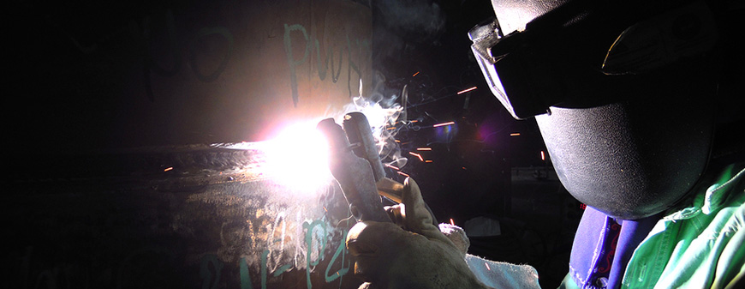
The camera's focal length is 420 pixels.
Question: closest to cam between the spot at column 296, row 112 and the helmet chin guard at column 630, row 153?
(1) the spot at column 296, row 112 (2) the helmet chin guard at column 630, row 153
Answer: (2) the helmet chin guard at column 630, row 153

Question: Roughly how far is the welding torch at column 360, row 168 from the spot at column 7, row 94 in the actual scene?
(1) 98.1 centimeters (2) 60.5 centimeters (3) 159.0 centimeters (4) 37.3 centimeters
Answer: (4) 37.3 centimeters

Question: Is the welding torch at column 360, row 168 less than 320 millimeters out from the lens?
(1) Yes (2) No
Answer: (2) No

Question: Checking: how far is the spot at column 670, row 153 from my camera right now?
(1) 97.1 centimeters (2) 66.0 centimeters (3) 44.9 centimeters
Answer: (3) 44.9 centimeters

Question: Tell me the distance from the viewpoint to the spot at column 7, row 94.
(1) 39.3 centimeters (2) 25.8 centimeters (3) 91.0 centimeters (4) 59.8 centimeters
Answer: (1) 39.3 centimeters

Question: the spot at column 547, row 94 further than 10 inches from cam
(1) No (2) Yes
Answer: (2) Yes

